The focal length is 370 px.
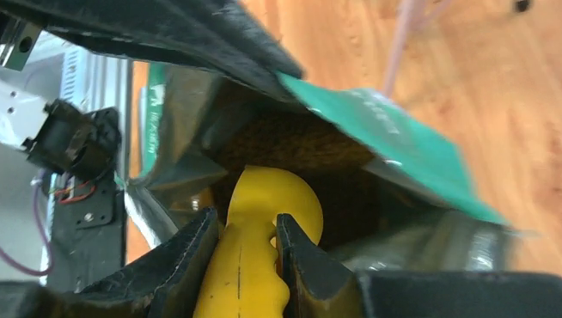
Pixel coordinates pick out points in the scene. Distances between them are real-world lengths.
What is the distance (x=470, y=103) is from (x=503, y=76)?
0.06 meters

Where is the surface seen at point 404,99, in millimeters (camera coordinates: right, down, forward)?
(170, -82, 523)

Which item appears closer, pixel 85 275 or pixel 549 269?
pixel 549 269

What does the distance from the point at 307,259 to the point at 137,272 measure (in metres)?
0.04

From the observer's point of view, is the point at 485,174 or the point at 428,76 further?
the point at 428,76

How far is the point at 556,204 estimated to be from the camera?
43.7cm

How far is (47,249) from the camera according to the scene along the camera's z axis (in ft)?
1.71

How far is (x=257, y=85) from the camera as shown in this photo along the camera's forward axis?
0.12 m

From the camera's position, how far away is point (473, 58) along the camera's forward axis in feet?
1.74

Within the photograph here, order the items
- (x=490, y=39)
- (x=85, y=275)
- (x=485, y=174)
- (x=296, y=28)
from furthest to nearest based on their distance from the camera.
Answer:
(x=296, y=28), (x=490, y=39), (x=85, y=275), (x=485, y=174)

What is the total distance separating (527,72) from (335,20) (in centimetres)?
27.8

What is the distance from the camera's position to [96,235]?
51.7cm

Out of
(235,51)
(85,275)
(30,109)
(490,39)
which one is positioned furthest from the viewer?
(490,39)

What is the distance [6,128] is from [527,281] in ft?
1.61

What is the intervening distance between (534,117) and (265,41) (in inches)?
19.38

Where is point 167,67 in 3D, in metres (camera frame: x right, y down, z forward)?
(-0.047, -0.037, 0.150)

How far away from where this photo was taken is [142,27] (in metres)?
0.09

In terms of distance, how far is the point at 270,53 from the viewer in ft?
0.38

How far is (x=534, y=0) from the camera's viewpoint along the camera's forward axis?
55.0cm

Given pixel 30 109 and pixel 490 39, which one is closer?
pixel 30 109

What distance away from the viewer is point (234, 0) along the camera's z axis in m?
0.10

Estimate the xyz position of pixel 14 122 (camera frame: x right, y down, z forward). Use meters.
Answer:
(-0.301, -0.041, 0.398)
